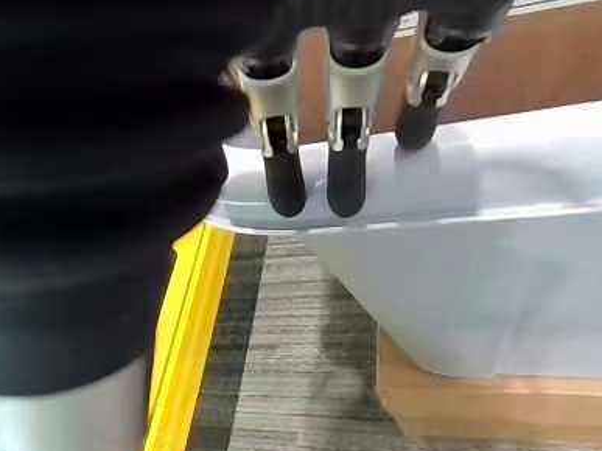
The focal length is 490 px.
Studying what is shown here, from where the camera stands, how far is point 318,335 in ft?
2.42

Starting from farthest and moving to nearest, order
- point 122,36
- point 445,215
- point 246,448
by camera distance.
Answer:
point 246,448 → point 445,215 → point 122,36

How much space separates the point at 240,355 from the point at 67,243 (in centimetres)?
73.2

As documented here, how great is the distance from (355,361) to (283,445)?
15.4 cm

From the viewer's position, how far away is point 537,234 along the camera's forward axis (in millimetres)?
164

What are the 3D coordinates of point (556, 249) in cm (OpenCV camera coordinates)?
(8.3, 0.8, 16.7)

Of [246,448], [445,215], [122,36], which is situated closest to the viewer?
[122,36]

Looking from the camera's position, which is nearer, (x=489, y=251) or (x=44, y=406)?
(x=44, y=406)

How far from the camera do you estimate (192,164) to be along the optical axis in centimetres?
6.5

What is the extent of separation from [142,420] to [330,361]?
2.165 feet

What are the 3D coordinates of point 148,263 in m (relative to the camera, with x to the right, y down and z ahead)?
(-0.020, 0.005, 0.063)

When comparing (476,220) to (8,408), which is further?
(476,220)

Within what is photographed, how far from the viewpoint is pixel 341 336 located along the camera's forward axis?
0.73m

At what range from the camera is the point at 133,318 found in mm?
64

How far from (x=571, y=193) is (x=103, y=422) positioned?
0.15 meters

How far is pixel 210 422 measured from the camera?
0.72 meters

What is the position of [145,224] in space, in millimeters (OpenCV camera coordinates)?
(-20, 0, 60)

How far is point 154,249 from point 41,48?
0.03 meters

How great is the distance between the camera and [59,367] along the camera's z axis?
0.195 feet

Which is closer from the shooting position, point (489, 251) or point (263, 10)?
point (263, 10)

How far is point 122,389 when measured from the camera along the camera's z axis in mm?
66

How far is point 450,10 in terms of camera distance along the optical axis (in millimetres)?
86

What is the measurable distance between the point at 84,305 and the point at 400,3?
0.07m
